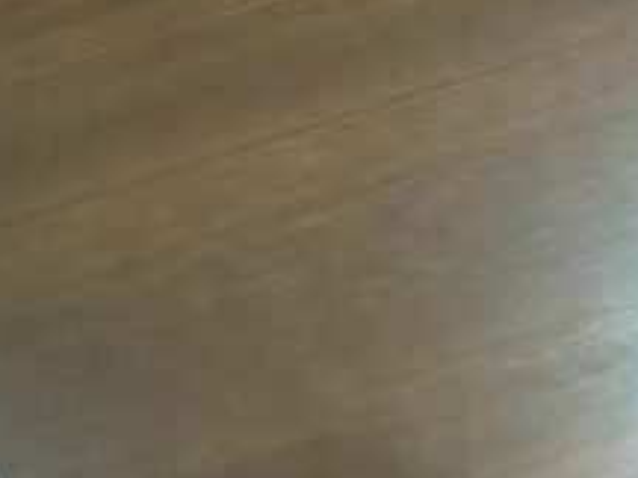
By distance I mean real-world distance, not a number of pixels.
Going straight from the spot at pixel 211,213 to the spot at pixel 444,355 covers 0.099 metres.
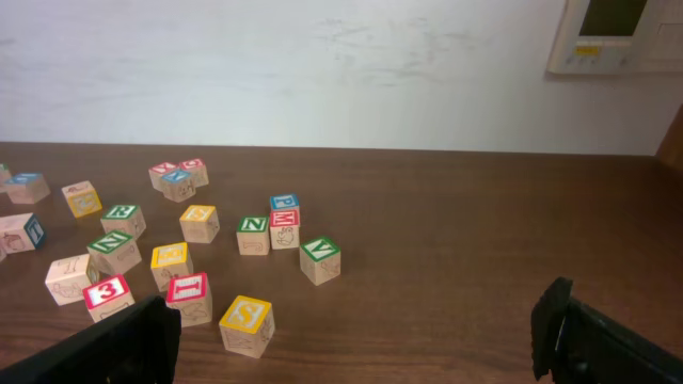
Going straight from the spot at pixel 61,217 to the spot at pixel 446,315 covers 0.463 metres.
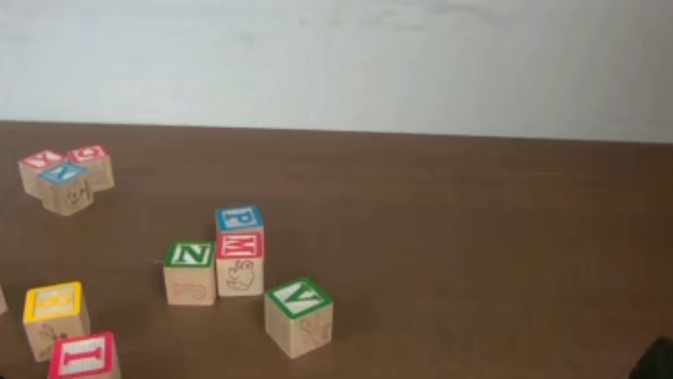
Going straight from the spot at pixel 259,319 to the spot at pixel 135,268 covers 0.106 metres.
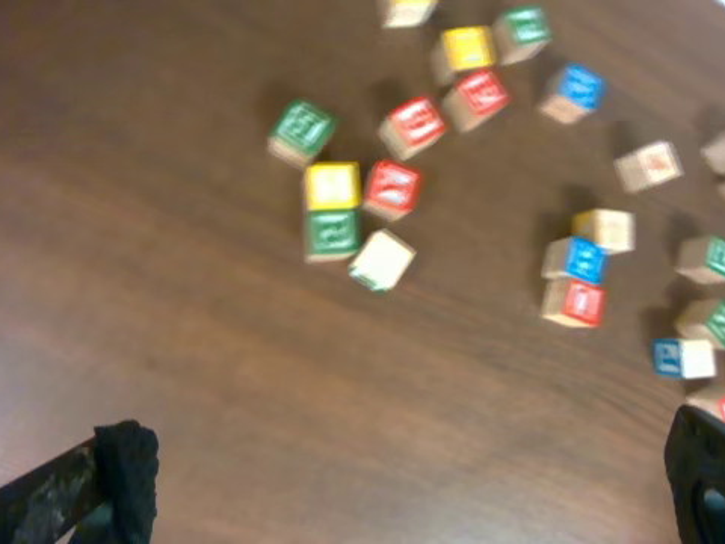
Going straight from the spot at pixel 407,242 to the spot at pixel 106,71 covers 0.238 metres.
